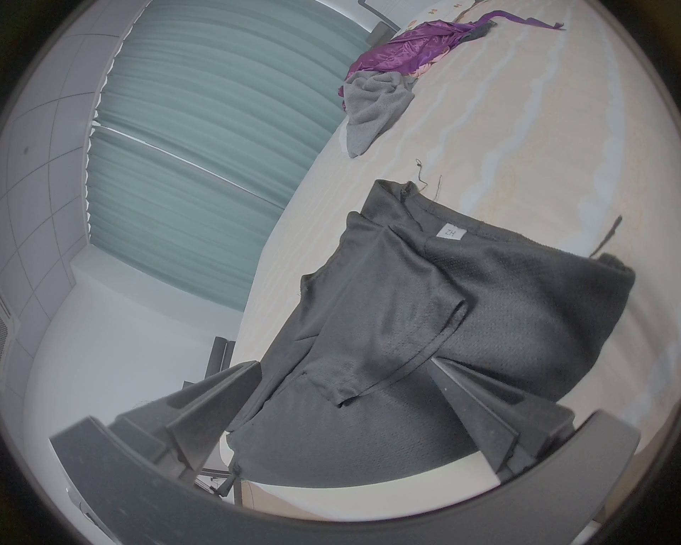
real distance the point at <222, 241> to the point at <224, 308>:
1.04 m
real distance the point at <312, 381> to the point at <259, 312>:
0.47 m
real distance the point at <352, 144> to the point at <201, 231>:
1.92 m
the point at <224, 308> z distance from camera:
2.25 m
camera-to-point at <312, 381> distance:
0.15 m
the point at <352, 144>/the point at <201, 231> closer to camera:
The point at <352, 144>
